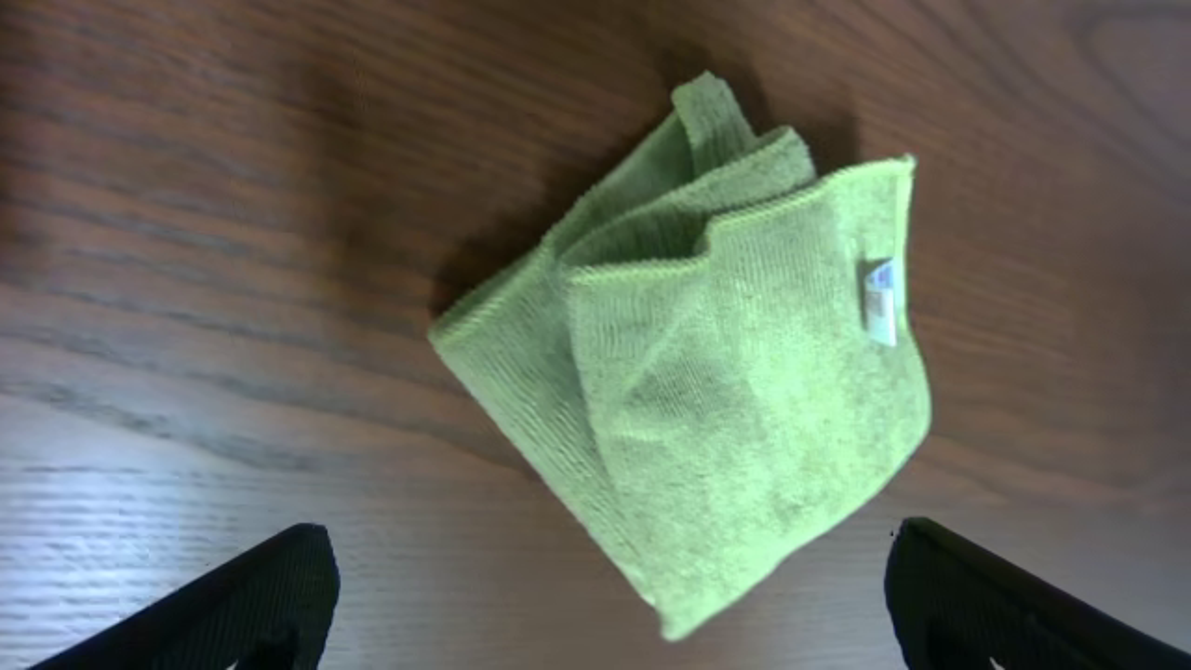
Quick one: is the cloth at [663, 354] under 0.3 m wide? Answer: yes
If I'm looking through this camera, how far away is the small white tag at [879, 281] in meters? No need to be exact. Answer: approximately 0.21 m
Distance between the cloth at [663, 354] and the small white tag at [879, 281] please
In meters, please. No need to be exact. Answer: approximately 0.09 m
